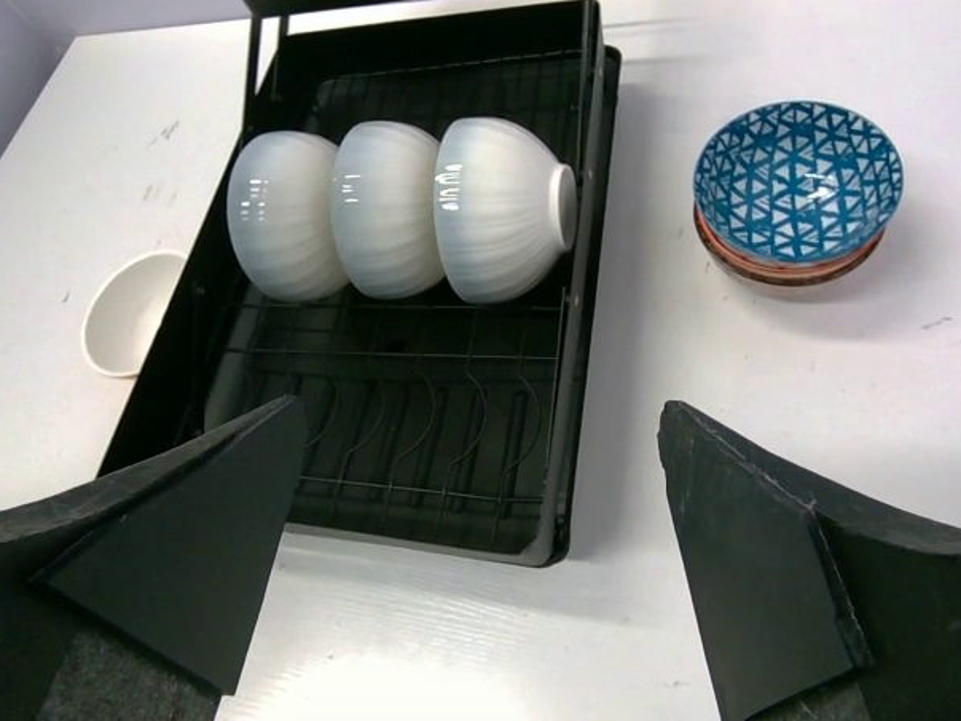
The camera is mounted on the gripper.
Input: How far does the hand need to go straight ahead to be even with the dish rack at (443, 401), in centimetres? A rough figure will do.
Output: around 17 cm
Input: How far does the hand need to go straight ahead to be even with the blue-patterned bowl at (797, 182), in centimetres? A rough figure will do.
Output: around 27 cm
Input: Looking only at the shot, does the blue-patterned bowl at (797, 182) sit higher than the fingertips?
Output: yes
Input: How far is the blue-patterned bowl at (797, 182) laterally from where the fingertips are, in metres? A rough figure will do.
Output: 0.21 m right
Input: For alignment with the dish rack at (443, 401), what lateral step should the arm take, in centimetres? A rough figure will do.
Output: 4 cm left
